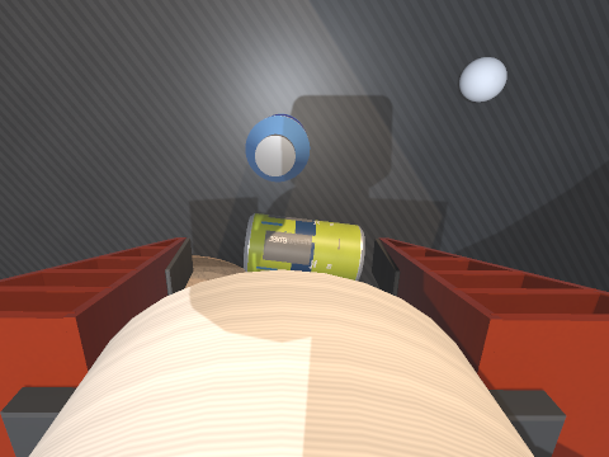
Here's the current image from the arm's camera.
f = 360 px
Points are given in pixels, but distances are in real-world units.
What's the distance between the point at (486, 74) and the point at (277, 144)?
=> 21.4 centimeters
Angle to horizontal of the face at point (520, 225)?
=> 0 degrees
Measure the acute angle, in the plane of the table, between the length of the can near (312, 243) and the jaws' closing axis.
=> 6 degrees
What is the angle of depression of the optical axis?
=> 71 degrees
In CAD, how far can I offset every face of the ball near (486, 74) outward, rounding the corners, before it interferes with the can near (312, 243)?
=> 16.2 centimeters
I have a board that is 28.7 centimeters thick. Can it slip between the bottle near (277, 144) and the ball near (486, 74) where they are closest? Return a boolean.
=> False
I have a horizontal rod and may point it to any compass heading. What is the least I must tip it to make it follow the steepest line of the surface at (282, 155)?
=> 0 degrees
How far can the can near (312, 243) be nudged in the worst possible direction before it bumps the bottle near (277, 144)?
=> 4.9 centimeters
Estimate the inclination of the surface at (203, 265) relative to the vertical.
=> 55 degrees
